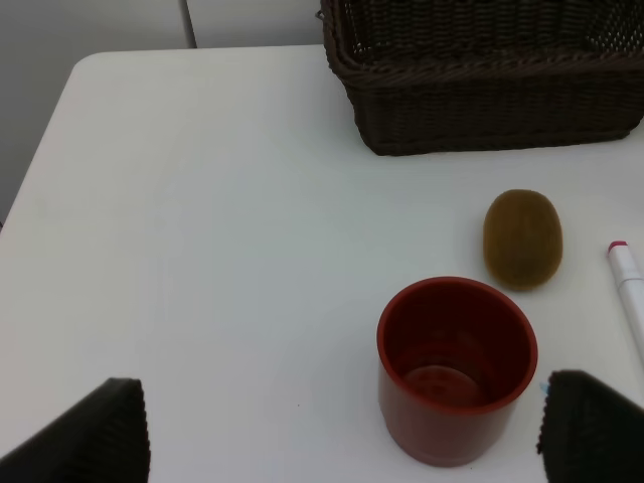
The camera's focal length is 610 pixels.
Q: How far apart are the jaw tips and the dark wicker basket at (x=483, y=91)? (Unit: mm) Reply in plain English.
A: Straight-line range from the fingertips to the dark wicker basket: 402 mm.
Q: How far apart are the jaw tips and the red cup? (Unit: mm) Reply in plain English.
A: Straight-line range from the fingertips to the red cup: 292 mm.
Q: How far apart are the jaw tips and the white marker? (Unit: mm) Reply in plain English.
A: Straight-line range from the fingertips to the white marker: 367 mm.
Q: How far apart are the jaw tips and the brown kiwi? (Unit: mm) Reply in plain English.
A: Straight-line range from the fingertips to the brown kiwi: 344 mm.
